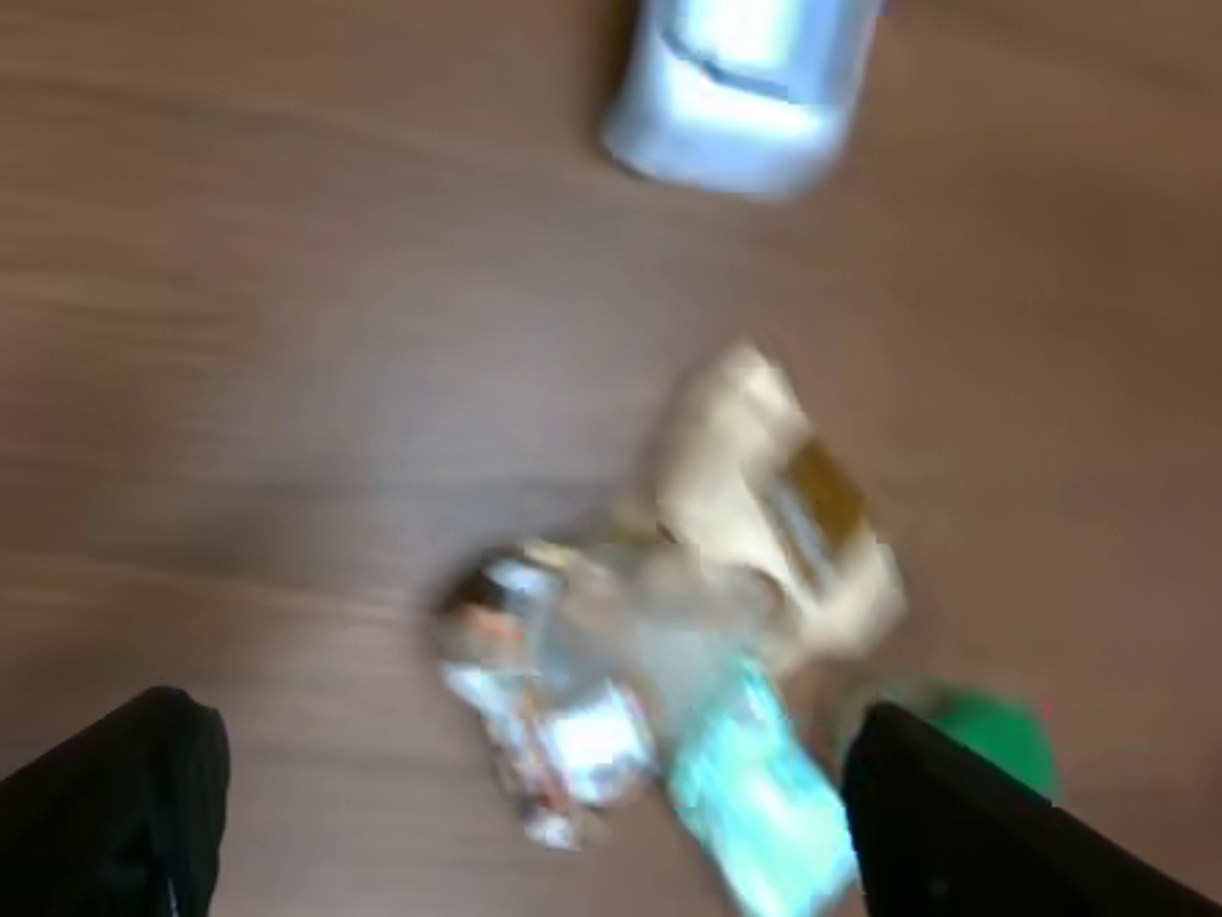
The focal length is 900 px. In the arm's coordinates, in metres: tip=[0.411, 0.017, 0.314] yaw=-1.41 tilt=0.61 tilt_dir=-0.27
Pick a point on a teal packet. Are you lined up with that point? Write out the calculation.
Teal packet: at (762, 805)
Going straight down, the gripper lands at: (325, 557)
Error right in the image: about 0.205 m
Error up in the image: about -0.117 m
Image right, in the arm's axes = (cos(yaw), sin(yaw)) = (cos(-1.41), sin(-1.41)) = (0.160, -0.987)
Image up, in the arm's axes = (-sin(yaw), cos(yaw)) = (0.987, 0.160)
Move = error right * image right + error up * image up = 0.205 * (0.160, -0.987) + (-0.117) * (0.987, 0.160) = (-0.083, -0.221) m
New position = tip + move = (0.411, 0.017) + (-0.083, -0.221) = (0.328, -0.204) m
Distance to move = sqrt((-0.083)^2 + (-0.221)^2) = 0.236 m
Lined up (within 0.02 m)? 0.236 >= 0.02, so no
